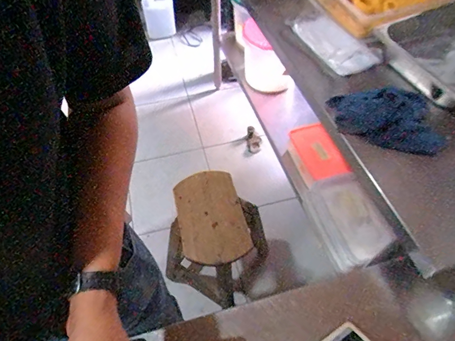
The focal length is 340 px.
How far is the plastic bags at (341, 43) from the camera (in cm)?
83.5
